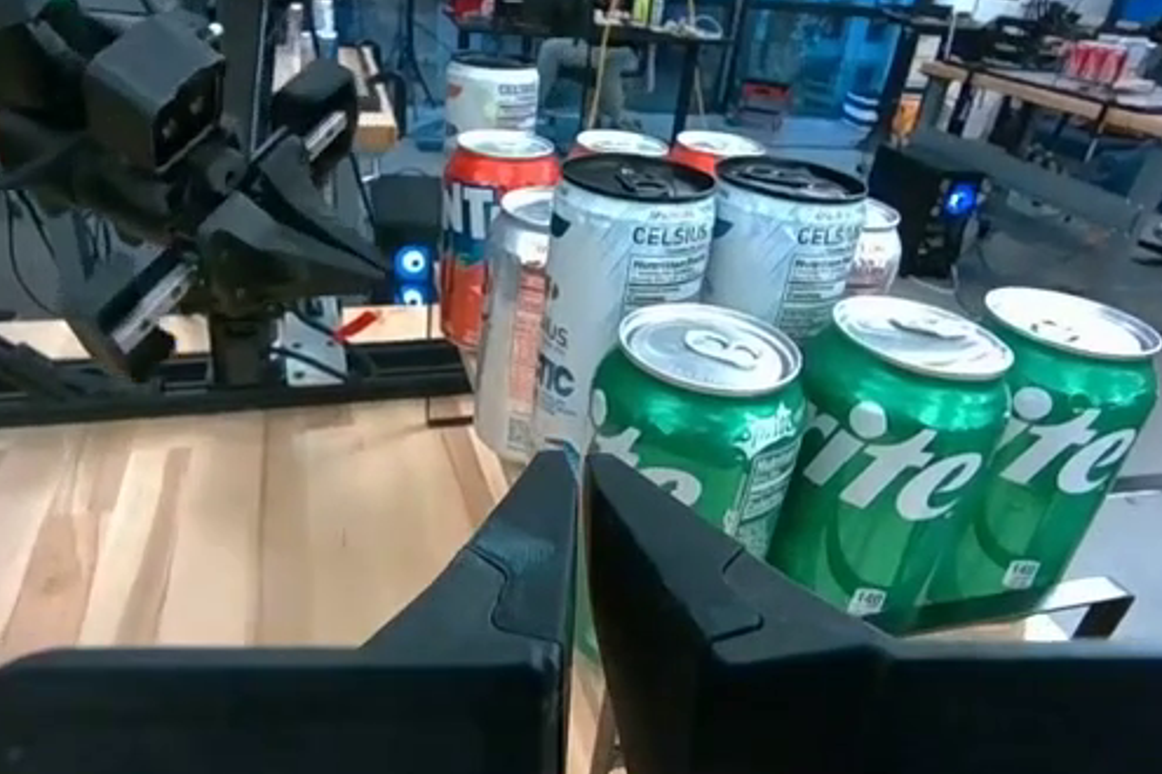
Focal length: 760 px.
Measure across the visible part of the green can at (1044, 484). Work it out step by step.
Actual size ~ 10.7 cm
Opposite edges: (1024, 586), (1081, 299)
Size in pixels = sqrt((1081 - 1024)**2 + (586 - 299)**2) = 293 px
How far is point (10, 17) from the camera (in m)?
0.298
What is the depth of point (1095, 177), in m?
3.158
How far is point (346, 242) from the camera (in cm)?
34.6
